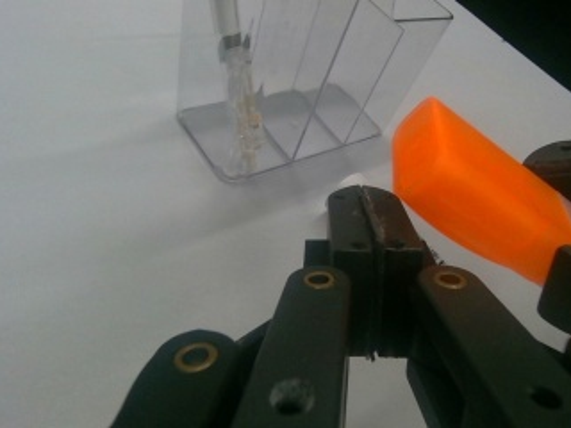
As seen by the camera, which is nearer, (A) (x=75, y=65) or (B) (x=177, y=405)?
(B) (x=177, y=405)

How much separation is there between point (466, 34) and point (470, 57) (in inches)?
2.42

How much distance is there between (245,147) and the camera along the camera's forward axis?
7.64 inches

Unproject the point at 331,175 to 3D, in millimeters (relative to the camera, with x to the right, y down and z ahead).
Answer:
(27, -23, 228)

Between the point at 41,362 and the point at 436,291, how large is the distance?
0.434 feet

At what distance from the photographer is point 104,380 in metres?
0.136

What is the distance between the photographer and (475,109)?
0.331 metres

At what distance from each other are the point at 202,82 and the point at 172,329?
4.83 inches

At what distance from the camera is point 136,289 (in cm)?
15.8

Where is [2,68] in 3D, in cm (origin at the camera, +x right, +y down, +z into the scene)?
(-14.6, -7.5, 21.3)

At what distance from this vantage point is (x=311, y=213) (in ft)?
0.675

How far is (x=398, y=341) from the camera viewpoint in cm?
8.0

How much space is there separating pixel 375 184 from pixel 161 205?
0.123m

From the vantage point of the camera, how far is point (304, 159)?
230 millimetres

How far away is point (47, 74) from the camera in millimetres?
219

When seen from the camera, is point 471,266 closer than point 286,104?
No
